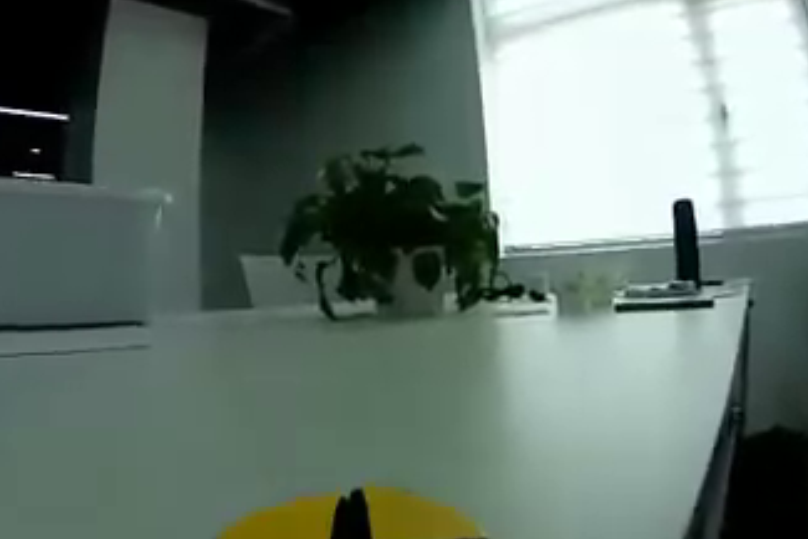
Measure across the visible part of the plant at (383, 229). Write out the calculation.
Actual size ≈ 39.4 cm
Opposite edges: (283, 235), (497, 223)
Apparent size = √((497 − 283)² + (235 − 223)²) = 214 px
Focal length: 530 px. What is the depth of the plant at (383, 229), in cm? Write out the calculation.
Depth = focal length × actual size ÷ apparent size = 530 × 39.4 ÷ 214 = 97.6 cm
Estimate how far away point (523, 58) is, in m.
2.489
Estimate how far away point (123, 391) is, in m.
0.347
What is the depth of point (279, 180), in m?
3.677
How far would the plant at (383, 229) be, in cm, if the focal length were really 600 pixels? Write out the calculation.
Depth = focal length × actual size ÷ apparent size = 600 × 39.4 ÷ 214 = 110.5 cm
